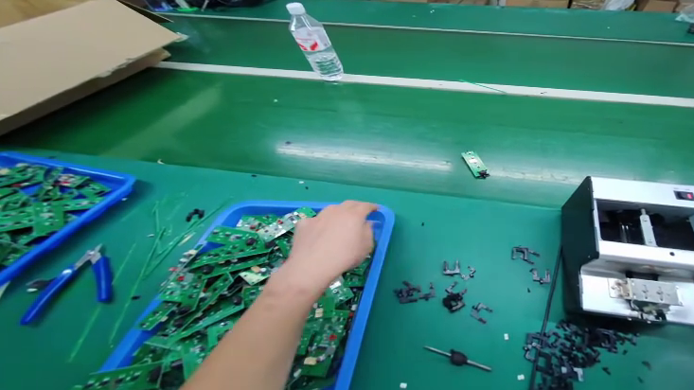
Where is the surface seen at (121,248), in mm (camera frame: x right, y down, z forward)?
(-318, 98, 650)

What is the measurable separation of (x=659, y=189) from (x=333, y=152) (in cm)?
56.1

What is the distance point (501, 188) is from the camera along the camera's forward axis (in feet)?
1.54

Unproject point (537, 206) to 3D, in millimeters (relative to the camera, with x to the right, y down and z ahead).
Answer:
(295, 34, 426)

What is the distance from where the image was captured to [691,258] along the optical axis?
0.666 feet

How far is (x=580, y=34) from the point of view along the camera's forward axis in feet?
2.58

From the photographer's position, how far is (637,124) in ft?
1.48

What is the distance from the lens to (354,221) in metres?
0.38

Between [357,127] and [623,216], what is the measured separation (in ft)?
1.84

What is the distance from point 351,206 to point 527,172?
318mm

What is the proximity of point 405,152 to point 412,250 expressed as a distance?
0.25 metres

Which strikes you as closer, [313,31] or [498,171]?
[498,171]

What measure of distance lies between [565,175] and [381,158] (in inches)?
14.00

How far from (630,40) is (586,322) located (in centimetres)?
119.9

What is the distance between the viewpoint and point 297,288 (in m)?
0.33

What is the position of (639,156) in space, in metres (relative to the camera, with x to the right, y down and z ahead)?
(0.546, -0.084, 0.418)

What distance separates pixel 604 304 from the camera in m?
0.27

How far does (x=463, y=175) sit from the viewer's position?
511 mm

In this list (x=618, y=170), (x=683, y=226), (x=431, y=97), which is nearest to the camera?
(x=683, y=226)

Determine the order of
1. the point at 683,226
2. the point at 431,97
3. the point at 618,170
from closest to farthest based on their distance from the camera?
1. the point at 683,226
2. the point at 618,170
3. the point at 431,97

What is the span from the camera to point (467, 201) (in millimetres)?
475

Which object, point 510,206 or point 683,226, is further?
point 510,206
